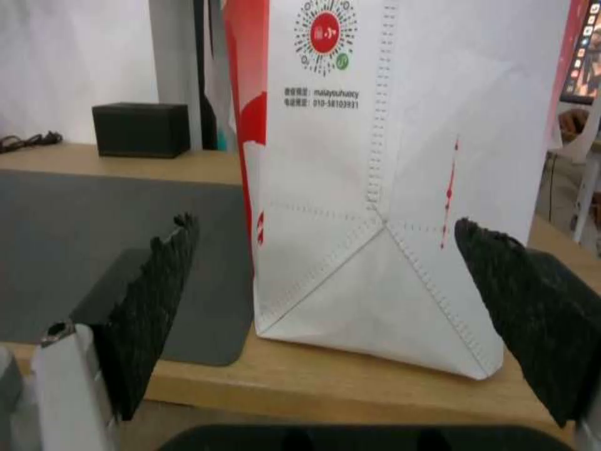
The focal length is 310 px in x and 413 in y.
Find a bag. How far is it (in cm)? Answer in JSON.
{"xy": [375, 188], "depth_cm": 22.0}
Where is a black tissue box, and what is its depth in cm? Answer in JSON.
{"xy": [141, 128], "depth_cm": 76.3}
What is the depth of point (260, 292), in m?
0.27
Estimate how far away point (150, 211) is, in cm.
52.2
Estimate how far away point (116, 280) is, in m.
0.08
